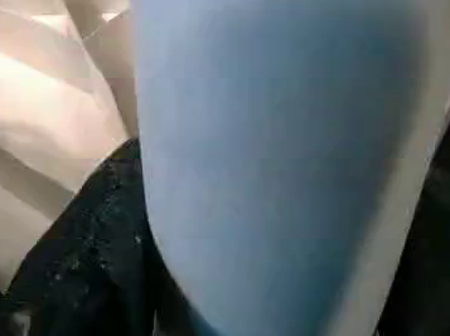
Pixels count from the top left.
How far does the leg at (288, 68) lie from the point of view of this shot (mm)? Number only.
49
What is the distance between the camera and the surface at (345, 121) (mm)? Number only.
52
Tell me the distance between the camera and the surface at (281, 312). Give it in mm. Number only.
67
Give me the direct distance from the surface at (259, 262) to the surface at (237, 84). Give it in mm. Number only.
23
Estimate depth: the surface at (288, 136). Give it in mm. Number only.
53
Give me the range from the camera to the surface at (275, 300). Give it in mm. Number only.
66
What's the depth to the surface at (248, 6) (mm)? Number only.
47
